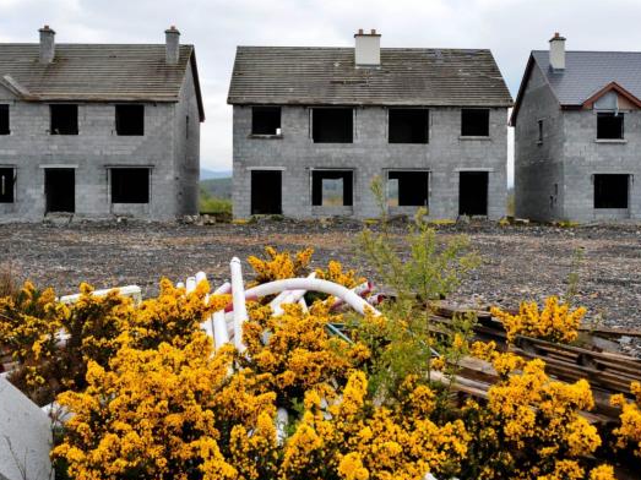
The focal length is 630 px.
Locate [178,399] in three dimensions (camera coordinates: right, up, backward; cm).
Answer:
(-73, -82, -332)

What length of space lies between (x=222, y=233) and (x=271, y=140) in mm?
8003

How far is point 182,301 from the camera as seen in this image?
15.3 ft

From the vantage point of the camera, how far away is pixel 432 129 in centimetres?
2761

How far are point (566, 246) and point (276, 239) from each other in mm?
8027

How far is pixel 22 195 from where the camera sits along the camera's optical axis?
2742cm

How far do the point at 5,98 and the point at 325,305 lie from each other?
2679cm

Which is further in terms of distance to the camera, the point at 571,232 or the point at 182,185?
the point at 182,185

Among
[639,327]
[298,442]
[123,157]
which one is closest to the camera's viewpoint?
[298,442]

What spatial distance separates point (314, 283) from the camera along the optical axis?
5.78m

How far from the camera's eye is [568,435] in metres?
3.01

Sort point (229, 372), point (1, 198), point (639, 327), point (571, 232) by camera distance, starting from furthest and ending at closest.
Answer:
point (1, 198) > point (571, 232) > point (639, 327) > point (229, 372)

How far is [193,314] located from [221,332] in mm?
612

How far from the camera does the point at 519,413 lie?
309cm

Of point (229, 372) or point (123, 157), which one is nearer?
point (229, 372)

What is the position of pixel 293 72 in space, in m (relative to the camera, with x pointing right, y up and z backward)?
(-1.22, 7.67, -28.58)

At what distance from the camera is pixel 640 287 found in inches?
387

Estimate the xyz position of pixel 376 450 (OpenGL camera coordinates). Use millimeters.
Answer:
(258, -948, -2894)

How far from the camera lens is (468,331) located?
12.8 ft

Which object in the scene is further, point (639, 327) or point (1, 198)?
point (1, 198)

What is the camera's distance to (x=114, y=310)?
4810 mm

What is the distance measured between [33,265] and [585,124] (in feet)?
78.2

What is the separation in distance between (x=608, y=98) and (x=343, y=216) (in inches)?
511
